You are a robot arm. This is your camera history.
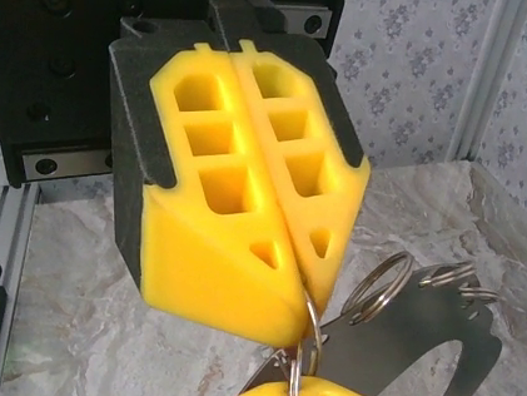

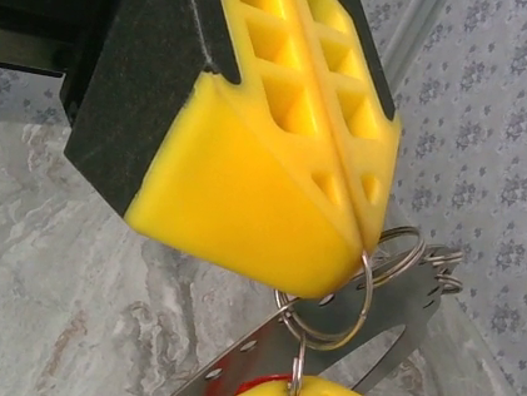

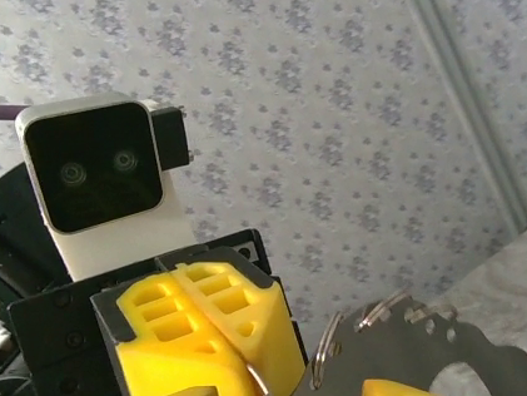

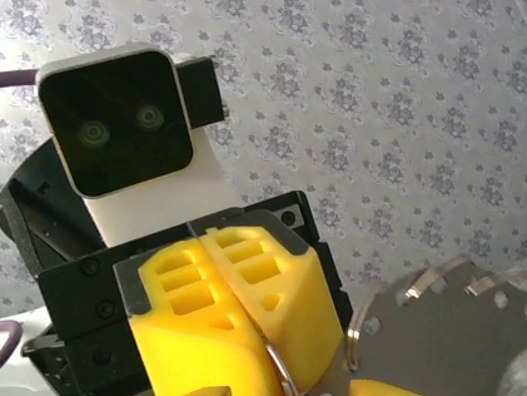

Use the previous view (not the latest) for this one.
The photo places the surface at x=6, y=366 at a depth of 296 mm.
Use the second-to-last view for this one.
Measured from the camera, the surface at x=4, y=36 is 645 mm away.
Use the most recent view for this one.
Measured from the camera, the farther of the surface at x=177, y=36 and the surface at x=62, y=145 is the surface at x=177, y=36.
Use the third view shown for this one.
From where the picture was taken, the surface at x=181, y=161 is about 199 mm away.
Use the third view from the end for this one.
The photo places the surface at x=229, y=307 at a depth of 553 mm.
